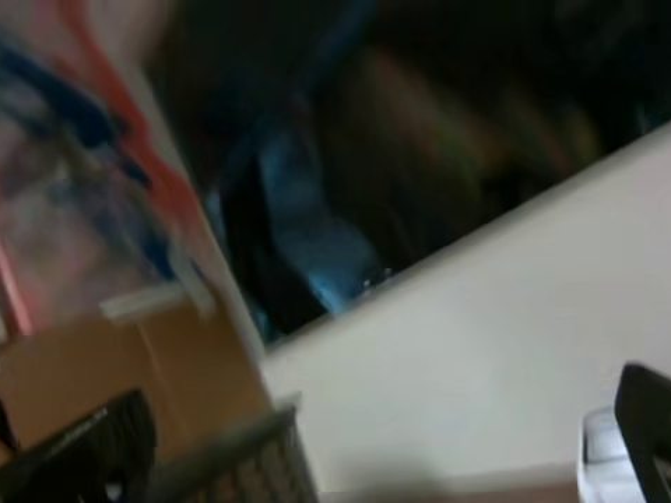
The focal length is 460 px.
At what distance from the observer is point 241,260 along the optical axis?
1212 millimetres

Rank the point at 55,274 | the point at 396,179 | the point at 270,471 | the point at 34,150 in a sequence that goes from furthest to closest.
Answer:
the point at 34,150
the point at 55,274
the point at 396,179
the point at 270,471

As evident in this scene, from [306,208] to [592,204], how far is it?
60.1 centimetres

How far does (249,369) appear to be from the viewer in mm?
1173

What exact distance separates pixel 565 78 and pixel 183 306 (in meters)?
0.953

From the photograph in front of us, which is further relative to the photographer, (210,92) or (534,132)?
(210,92)

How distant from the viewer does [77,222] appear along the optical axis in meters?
1.085

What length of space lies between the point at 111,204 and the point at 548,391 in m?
1.047

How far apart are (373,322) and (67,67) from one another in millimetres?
1051

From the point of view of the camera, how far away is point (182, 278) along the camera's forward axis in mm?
1175

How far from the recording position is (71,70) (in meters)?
1.234

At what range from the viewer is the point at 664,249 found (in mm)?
510

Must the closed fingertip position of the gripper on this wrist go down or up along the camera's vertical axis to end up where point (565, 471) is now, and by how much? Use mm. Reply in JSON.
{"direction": "down", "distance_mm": 298}

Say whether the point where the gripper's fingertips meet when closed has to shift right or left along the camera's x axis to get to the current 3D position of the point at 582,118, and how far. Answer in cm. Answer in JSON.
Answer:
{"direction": "right", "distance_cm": 33.6}

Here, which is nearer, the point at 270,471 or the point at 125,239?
the point at 270,471

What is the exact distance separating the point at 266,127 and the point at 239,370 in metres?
0.598

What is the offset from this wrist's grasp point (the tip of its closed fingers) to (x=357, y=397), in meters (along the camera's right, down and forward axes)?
(0.039, 0.267, 0.842)

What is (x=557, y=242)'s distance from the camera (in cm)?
59.6

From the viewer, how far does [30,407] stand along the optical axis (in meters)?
0.883

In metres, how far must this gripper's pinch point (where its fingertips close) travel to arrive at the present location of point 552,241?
0.585

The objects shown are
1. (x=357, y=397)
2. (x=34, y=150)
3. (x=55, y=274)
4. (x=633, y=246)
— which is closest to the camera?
(x=633, y=246)

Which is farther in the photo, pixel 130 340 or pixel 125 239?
pixel 125 239

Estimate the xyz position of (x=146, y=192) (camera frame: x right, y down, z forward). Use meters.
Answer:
(-0.488, -0.154, 1.217)

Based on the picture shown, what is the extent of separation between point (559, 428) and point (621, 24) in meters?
0.570

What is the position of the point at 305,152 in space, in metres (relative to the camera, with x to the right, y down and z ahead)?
(-0.062, -0.213, 0.988)

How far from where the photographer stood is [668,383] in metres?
0.076

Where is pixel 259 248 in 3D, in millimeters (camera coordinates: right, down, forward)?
(-187, -9, 1154)
